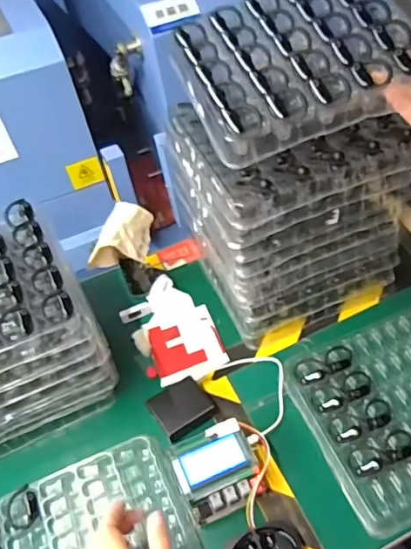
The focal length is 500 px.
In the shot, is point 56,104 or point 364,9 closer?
point 364,9

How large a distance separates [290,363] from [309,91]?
35.0cm

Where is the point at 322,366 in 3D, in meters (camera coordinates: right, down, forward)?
(0.164, 0.129, 0.685)

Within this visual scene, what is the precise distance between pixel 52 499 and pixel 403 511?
431mm

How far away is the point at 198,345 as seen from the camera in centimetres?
76.8

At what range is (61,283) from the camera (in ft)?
2.07

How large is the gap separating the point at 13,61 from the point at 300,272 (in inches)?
20.30

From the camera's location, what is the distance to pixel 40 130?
0.86 m

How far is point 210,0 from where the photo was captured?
90.9cm

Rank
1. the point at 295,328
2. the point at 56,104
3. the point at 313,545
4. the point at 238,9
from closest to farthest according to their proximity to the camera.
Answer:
the point at 313,545
the point at 238,9
the point at 295,328
the point at 56,104

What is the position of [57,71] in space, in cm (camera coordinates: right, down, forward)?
(-21.9, -29.9, 81.7)

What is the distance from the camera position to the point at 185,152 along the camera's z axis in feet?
2.32

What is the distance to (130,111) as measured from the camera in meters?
1.21

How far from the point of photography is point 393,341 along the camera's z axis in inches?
27.80

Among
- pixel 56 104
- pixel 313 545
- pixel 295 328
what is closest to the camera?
pixel 313 545

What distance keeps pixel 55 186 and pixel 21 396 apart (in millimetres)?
414

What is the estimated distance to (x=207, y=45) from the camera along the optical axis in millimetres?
635

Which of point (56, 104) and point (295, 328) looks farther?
point (56, 104)

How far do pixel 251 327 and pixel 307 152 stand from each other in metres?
0.26

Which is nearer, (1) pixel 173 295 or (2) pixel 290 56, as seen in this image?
(2) pixel 290 56

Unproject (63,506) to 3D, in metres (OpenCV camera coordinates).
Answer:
(-0.177, 0.290, 0.614)

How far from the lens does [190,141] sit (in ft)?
2.28

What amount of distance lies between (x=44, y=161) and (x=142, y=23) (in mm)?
267
